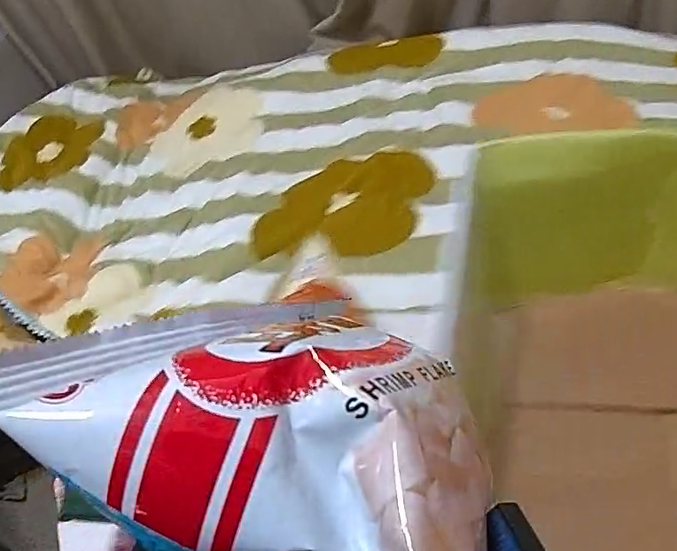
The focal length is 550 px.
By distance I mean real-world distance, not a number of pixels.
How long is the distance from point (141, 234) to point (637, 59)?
40.65 inches

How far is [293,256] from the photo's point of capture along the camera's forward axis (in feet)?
2.57

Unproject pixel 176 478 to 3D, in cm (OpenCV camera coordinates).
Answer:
(-2.7, 3.3, 8.2)

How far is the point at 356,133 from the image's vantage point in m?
0.99

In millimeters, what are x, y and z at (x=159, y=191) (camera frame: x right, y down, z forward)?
(-361, -181, 1063)

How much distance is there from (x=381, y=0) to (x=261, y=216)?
76.6 centimetres

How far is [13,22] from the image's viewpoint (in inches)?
54.69

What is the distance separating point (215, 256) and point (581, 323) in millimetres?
601

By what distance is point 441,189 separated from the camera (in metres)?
0.82

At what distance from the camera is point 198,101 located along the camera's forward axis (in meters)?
1.23

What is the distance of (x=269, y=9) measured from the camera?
1384mm

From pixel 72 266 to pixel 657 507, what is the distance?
101.8 cm

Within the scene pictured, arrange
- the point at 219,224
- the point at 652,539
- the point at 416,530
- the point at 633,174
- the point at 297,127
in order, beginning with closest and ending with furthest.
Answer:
the point at 416,530 < the point at 652,539 < the point at 633,174 < the point at 219,224 < the point at 297,127

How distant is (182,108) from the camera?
128.2 centimetres

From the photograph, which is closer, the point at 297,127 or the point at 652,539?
the point at 652,539

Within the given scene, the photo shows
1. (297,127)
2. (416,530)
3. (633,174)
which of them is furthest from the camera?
(297,127)

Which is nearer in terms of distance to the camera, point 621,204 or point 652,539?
point 652,539

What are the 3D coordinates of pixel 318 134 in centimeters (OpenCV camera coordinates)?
(-3.7, -27.3, 102.6)

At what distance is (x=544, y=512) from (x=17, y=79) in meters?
1.79

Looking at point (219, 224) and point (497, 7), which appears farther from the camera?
point (497, 7)

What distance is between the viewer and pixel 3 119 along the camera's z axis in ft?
4.50

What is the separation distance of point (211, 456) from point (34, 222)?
116.3 cm

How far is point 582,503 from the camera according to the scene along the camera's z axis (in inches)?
10.77
